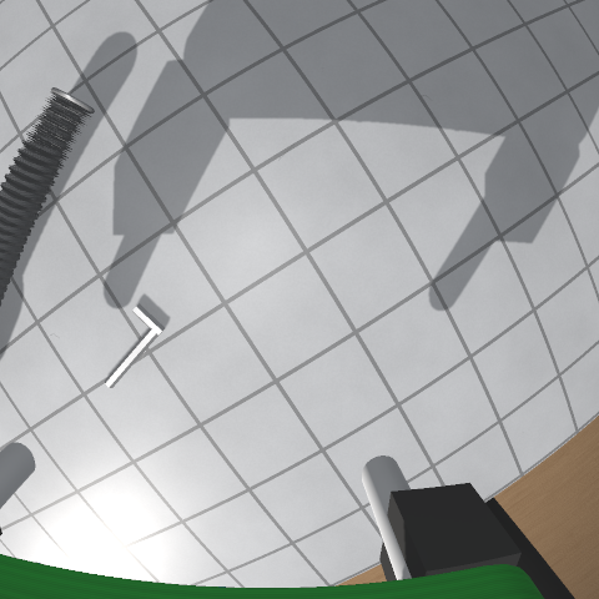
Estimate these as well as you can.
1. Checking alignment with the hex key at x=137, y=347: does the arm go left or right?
It's left for the hex key at x=137, y=347.
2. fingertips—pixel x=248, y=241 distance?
The fingertips are 84 millimeters from pixel x=248, y=241.
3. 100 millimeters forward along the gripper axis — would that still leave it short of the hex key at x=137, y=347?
No.
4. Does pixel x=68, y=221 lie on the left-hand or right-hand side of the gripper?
From what I can see, left.
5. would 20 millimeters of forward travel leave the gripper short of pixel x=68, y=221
Yes.
